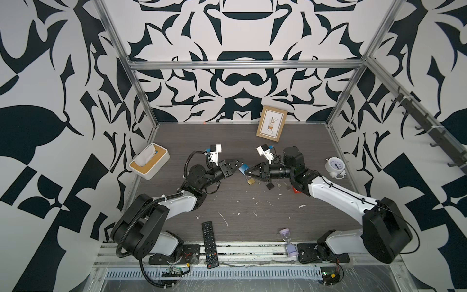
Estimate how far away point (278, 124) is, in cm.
110.4
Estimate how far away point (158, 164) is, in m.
0.97
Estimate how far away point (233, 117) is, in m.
1.25
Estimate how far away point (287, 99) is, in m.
1.17
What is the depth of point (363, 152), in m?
0.96
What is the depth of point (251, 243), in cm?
79.0
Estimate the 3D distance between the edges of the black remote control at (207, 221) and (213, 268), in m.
0.17
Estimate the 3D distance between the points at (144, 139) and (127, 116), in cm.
23.4
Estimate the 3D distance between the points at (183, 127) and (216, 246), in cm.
75.2
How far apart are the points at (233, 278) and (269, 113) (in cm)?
82.9
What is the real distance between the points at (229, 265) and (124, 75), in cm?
104.2
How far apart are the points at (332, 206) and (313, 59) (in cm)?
75.0
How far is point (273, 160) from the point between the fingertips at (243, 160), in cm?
12.4
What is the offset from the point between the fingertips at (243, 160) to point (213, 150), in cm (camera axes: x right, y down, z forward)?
-12.0, -4.1, -1.4
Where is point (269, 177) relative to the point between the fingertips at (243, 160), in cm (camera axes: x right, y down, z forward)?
9.3, 5.7, -7.6
